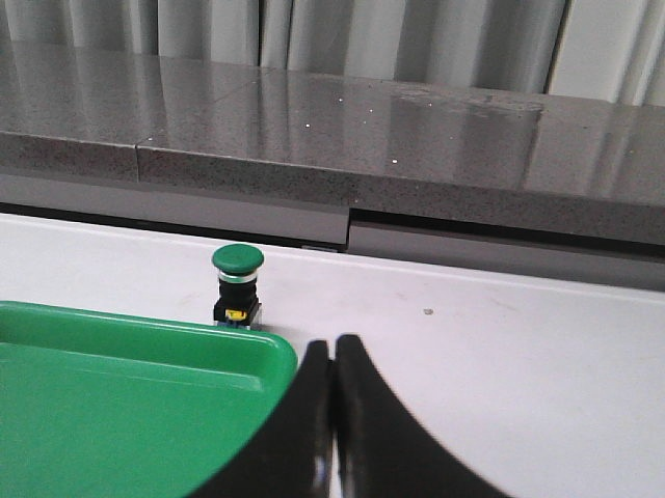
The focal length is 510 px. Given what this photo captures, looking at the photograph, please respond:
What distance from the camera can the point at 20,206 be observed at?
0.58m

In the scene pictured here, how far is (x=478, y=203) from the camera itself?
1.657 feet

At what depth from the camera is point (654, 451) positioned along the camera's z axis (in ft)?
1.13

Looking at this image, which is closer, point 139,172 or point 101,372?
point 101,372

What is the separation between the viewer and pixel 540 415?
36.6 centimetres

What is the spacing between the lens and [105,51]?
100.9 cm

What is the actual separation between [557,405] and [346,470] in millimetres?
352

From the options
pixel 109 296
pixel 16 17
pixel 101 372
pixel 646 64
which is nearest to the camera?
pixel 101 372

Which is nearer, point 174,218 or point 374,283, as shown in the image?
point 374,283

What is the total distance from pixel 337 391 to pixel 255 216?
1.566 feet

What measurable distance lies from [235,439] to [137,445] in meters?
0.06

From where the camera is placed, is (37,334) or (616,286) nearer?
(37,334)

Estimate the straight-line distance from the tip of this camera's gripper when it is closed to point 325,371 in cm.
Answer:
2.3

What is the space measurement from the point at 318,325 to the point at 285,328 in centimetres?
2.9

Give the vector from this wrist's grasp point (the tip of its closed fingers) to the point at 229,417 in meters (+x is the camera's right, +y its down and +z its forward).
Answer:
(-0.069, 0.087, 0.222)

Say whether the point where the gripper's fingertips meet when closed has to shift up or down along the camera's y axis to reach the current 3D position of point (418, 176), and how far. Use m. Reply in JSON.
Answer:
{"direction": "up", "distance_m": 0.092}

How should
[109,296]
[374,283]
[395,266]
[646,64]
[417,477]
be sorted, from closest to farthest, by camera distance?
[417,477] → [109,296] → [374,283] → [395,266] → [646,64]

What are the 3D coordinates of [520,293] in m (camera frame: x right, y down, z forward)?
(0.189, 0.056, 0.510)

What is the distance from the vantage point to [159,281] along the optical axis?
0.48m

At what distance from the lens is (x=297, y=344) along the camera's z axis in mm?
413

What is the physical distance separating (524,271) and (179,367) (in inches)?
14.39

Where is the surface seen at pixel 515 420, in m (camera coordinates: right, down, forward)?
(0.130, 0.128, 0.360)

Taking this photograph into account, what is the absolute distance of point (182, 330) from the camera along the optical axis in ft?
1.24

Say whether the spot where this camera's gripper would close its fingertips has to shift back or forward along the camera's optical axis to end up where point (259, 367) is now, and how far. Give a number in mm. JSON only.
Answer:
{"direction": "forward", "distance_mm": 257}

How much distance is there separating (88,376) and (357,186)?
29.0 centimetres

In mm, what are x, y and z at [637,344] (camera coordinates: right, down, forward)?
(268, 94, 449)

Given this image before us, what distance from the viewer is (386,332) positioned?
1.436ft
